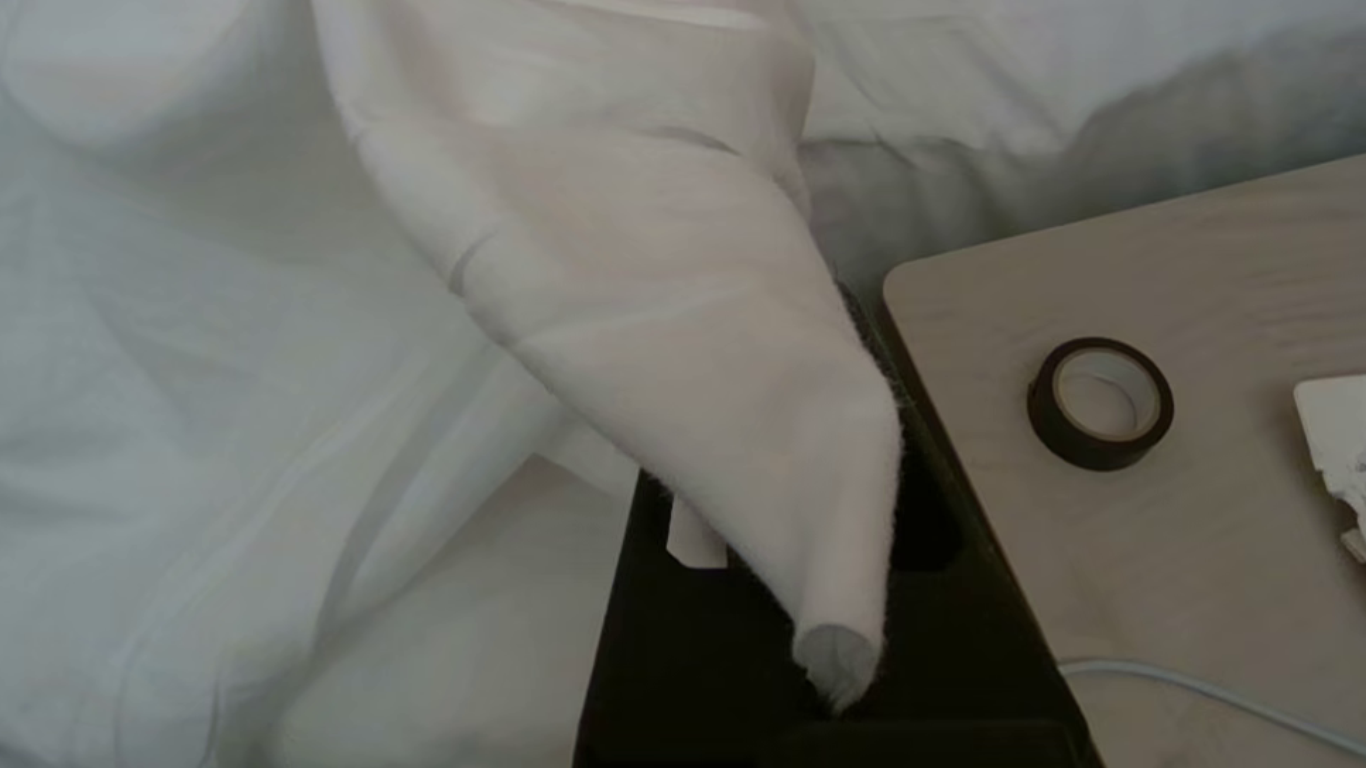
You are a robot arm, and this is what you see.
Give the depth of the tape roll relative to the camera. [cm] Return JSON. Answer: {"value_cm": 37.5}
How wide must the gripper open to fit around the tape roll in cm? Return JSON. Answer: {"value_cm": 5.4}
